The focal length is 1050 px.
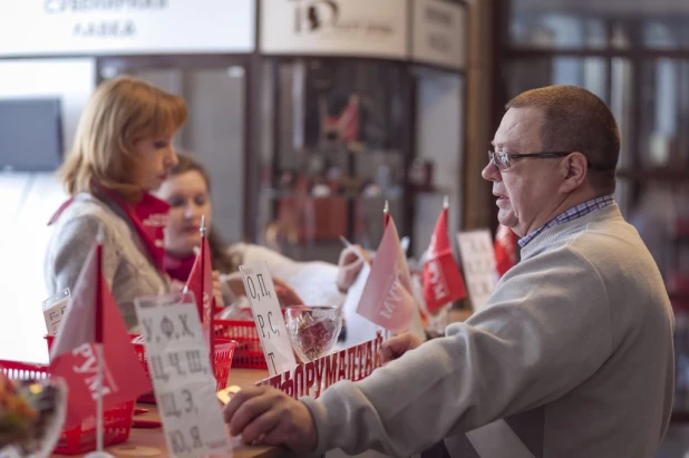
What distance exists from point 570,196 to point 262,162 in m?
4.01

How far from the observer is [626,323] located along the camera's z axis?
1.79 m

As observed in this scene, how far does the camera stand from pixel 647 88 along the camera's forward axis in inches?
262

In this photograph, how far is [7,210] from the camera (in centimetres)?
603

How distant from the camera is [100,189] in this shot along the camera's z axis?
288 centimetres

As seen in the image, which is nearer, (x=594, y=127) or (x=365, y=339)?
(x=594, y=127)

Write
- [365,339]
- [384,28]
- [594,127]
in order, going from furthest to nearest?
1. [384,28]
2. [365,339]
3. [594,127]

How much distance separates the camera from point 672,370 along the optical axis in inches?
77.3

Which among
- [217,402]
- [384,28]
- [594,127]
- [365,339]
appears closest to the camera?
[217,402]

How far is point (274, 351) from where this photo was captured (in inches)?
79.9

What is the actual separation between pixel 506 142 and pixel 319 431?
691mm

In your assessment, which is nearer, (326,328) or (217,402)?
(217,402)

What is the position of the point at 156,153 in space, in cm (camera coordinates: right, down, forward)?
(-54, -22, 300)

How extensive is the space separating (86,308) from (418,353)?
541 mm

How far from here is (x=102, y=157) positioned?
115 inches

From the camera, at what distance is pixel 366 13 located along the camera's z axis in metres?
5.80

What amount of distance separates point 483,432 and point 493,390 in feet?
0.88

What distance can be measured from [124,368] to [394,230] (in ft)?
3.53

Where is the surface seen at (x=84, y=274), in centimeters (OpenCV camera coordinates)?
(-38, 7, 155)

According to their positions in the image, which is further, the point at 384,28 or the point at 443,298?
the point at 384,28

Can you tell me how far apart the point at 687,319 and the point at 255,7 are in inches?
130

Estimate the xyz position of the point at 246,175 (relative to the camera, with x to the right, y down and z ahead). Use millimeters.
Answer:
(-546, -300, 5891)

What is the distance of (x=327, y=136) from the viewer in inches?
236
